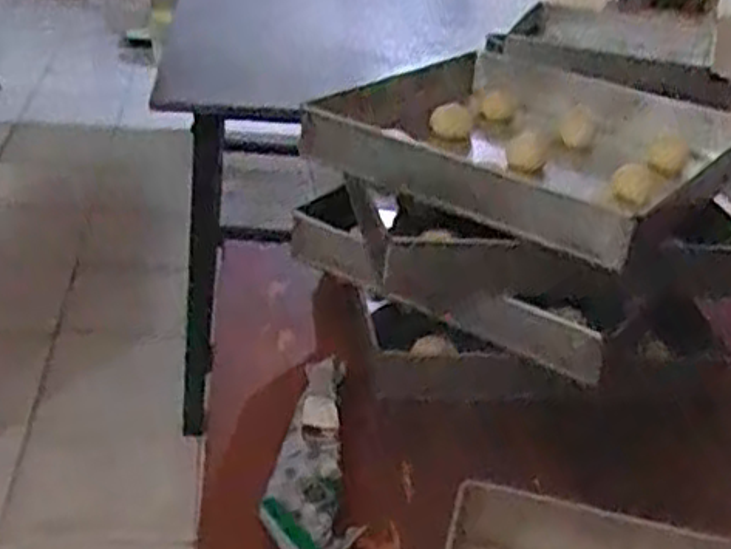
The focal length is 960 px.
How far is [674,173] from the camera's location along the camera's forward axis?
3.647 ft

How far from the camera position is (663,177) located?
1115 millimetres

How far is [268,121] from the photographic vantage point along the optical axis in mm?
2037

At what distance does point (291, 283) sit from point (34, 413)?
1.199 m

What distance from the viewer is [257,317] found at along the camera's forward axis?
1.264 meters

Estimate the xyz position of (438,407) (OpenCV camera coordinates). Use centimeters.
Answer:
(7.9, 14.5, 104.8)

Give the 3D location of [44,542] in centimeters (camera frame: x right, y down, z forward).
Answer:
(-66.7, 55.4, 196.8)

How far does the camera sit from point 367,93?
1.215m

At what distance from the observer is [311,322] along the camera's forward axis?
113.9cm

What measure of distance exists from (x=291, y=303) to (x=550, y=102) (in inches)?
18.07

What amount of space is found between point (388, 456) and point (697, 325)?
37.6 cm

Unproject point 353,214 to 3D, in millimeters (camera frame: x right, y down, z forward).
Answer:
(-15, -73, 1154)

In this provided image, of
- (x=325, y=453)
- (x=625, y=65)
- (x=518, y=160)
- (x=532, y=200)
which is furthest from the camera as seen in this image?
(x=625, y=65)

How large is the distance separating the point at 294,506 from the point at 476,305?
0.336 meters

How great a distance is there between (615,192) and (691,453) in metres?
0.327

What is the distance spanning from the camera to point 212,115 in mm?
1925

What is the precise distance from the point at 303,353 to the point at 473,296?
21.9 cm

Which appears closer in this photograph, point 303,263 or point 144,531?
point 303,263

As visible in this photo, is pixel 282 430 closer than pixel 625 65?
Yes

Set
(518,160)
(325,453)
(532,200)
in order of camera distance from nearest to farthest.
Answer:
(325,453) < (532,200) < (518,160)

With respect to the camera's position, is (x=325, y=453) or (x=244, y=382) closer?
(x=325, y=453)

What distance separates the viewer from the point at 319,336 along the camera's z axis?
3.747ft

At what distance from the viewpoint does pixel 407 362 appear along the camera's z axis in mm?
1074
